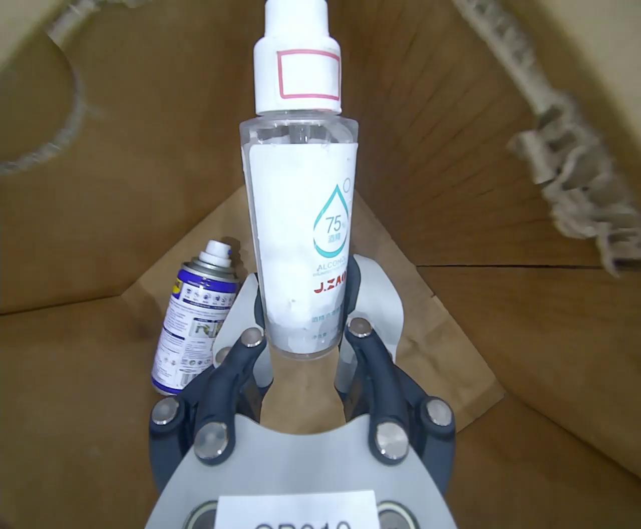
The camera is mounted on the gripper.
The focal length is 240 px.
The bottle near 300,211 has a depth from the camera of 7.6 centimeters.
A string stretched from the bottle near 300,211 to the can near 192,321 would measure 12.8 centimeters.
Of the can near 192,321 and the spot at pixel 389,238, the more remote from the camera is the spot at pixel 389,238.
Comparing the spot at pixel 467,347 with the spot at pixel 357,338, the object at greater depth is the spot at pixel 467,347.
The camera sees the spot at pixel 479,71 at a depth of 6.2 centimeters.
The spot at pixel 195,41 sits 8.5 centimeters from the camera.
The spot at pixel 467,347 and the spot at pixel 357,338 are 17.8 centimeters apart.
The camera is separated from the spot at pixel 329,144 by 7.0 centimeters.
